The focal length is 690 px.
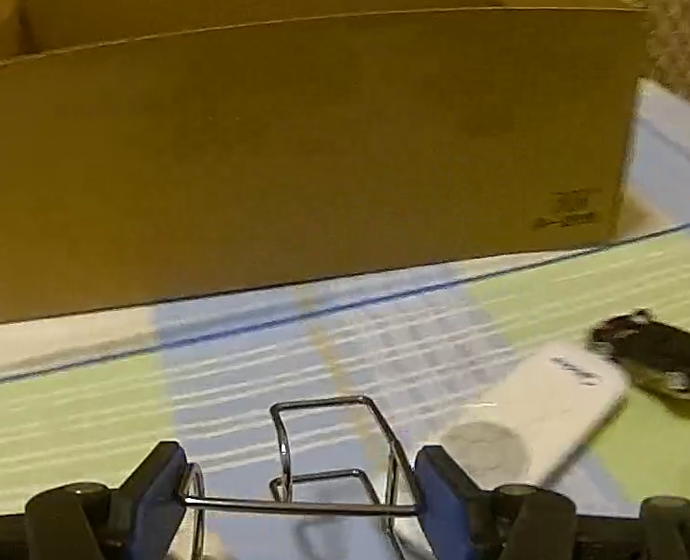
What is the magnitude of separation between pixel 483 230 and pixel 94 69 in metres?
0.19

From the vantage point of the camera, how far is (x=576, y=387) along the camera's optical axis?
0.25 meters

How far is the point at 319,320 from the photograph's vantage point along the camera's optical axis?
305 mm

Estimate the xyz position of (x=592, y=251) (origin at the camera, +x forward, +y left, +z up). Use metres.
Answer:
(0.346, -0.130, 0.015)

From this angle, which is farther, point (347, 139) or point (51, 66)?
point (347, 139)

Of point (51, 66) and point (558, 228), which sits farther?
point (558, 228)

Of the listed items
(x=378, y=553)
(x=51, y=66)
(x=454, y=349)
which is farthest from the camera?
(x=454, y=349)

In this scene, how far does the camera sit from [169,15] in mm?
425

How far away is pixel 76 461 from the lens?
240mm

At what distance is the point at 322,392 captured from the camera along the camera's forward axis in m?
0.27

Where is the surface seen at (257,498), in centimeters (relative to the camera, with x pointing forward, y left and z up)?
(22.9, 3.0, -7.5)

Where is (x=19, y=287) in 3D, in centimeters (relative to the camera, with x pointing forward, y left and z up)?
(29.3, 14.9, -0.3)

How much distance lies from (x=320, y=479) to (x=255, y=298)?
110 millimetres

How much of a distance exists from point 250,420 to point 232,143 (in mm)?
111

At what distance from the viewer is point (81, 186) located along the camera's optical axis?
0.27 metres

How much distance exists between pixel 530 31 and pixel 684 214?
6.93 inches

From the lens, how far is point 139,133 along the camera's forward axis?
10.30 inches

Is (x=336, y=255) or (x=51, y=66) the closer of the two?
(x=51, y=66)

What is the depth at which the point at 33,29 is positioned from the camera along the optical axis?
1.337 ft

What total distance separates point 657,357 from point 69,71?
9.96 inches

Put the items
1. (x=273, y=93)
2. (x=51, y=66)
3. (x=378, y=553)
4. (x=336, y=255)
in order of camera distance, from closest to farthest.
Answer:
(x=378, y=553) < (x=51, y=66) < (x=273, y=93) < (x=336, y=255)

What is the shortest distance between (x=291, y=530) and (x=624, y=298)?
195 millimetres

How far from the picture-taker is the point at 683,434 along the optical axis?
242mm
